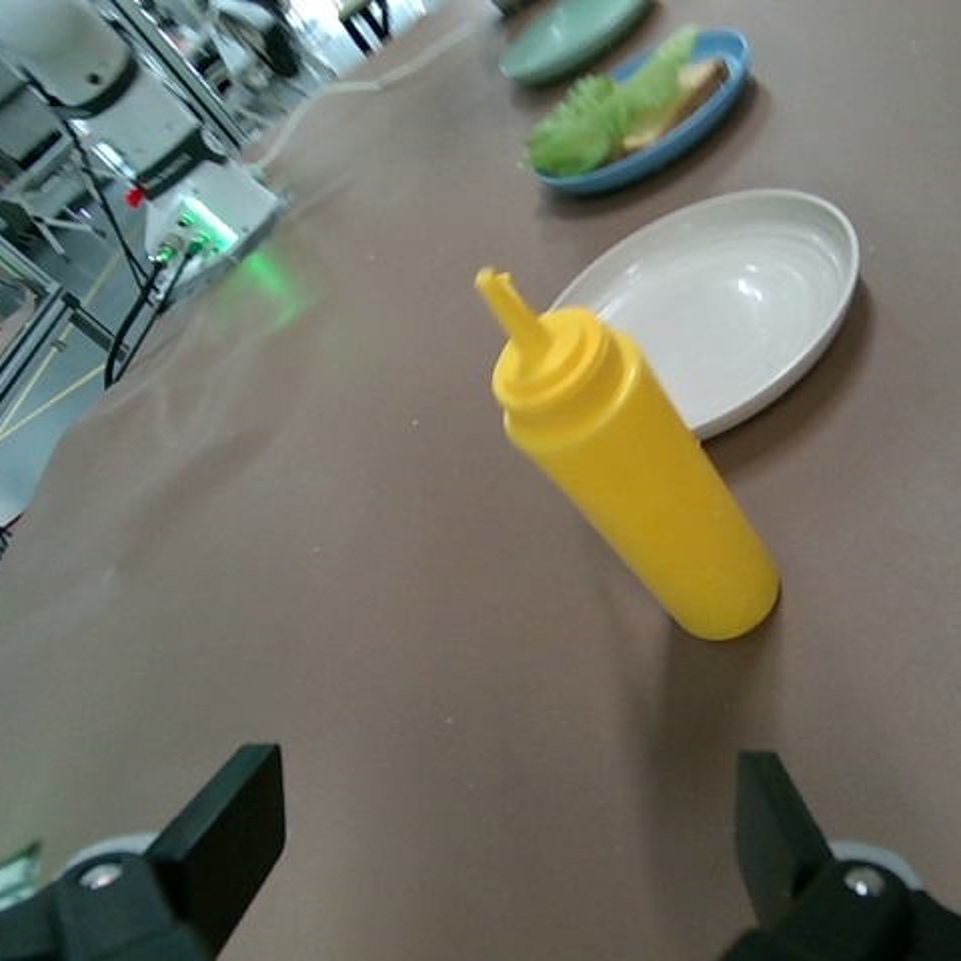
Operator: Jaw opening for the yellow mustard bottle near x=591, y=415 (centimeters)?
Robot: 4.2 centimeters
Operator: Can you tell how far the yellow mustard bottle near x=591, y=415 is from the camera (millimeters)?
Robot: 216 millimeters
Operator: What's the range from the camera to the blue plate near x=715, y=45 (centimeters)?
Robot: 64.4 centimeters
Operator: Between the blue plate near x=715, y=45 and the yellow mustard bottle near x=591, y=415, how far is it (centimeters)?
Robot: 56.5 centimeters
